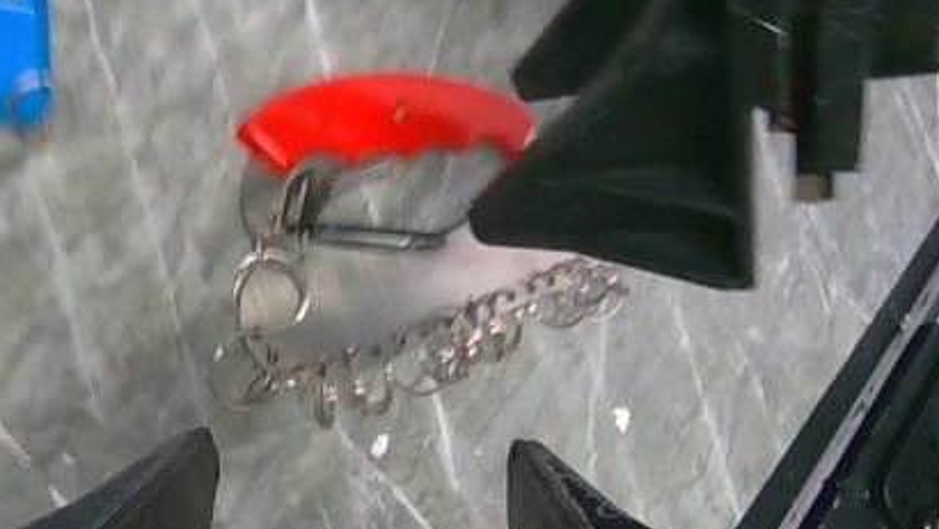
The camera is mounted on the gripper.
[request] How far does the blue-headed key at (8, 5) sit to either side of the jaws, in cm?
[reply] The sideways correction needed to align the end effector with the blue-headed key at (8, 5) is 10.3 centimetres to the left.
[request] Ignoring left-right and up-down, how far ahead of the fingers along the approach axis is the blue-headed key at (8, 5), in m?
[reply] The remaining forward travel before the fingers are even with the blue-headed key at (8, 5) is 0.149 metres.
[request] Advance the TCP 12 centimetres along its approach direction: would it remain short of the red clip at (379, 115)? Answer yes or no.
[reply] yes
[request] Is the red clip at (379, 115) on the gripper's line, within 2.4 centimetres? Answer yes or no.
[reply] no
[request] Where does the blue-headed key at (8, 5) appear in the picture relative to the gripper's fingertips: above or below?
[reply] The blue-headed key at (8, 5) appears above the gripper's fingertips in the picture.
